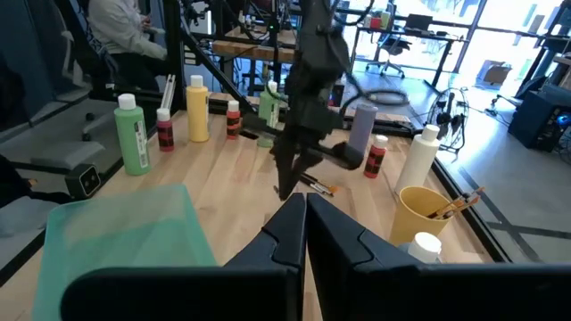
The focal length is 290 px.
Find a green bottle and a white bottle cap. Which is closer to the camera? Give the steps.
Green bottle: pixel (129, 119), depth ~ 53.5 cm
White bottle cap: pixel (425, 248), depth ~ 36.8 cm
Depths: 36.8 < 53.5
Answer: white bottle cap
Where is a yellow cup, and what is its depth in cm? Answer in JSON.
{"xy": [421, 201], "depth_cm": 47.7}
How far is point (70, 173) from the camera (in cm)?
49.3
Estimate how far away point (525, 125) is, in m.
2.968
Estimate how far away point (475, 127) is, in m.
3.232
